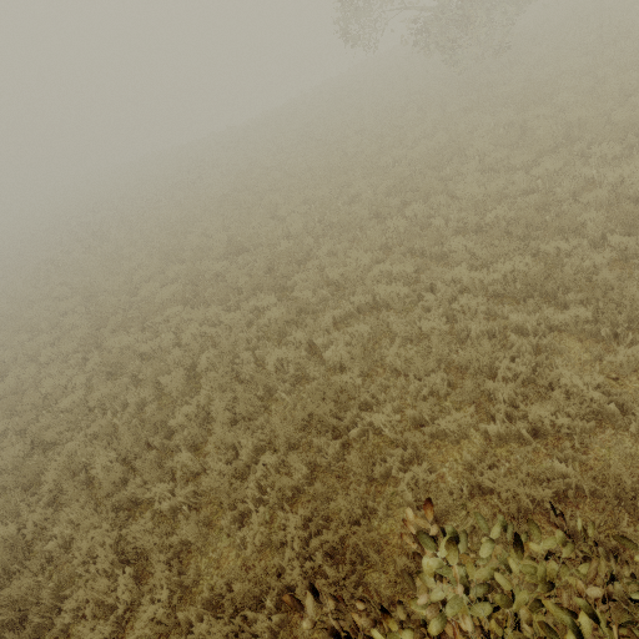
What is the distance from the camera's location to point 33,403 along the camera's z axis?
10.4 metres

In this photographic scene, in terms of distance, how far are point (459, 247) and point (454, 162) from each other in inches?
191

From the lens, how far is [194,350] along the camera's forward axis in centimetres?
868

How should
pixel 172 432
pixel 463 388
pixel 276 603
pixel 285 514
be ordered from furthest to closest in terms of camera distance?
pixel 172 432
pixel 463 388
pixel 285 514
pixel 276 603

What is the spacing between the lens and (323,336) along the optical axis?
7.84 m

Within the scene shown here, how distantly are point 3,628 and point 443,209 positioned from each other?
35.1 feet

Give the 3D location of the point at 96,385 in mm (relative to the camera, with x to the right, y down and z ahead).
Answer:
(-5445, 1589, 9668)

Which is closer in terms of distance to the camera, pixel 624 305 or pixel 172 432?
pixel 624 305

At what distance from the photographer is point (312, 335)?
786 centimetres

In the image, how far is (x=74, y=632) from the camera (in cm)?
531

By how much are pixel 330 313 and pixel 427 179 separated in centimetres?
587

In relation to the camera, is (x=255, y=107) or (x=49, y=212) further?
(x=255, y=107)

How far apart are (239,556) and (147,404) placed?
4.48m

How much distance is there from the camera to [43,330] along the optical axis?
1372cm

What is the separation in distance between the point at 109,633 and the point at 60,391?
639 centimetres

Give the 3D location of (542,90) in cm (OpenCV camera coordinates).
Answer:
(687, -708, 1237)

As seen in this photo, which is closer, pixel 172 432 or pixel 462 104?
pixel 172 432

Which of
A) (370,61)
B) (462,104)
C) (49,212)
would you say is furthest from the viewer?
(49,212)

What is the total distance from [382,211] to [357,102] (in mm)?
14539

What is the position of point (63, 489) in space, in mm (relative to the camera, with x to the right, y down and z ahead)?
(-4711, 3118, 7281)

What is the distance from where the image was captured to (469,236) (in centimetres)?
887

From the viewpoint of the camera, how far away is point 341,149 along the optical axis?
56.9 ft
